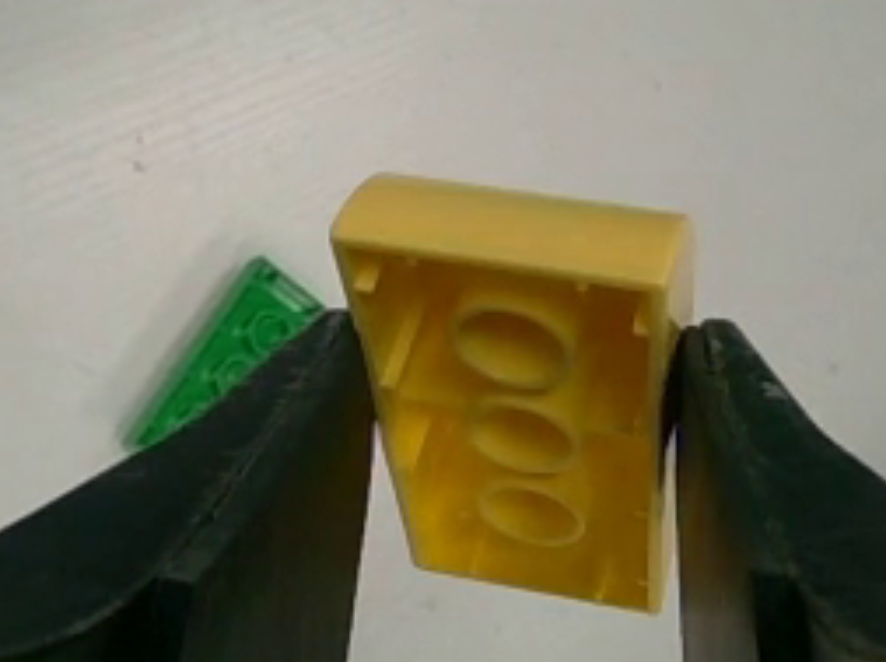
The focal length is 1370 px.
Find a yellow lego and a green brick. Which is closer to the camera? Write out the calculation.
Yellow lego: at (520, 320), depth: about 12.7 cm
Green brick: at (264, 309), depth: about 38.1 cm
Depths: 12.7 < 38.1
Closer: yellow lego
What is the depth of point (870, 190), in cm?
55.2
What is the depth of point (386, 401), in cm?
13.8
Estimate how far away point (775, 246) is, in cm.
51.5
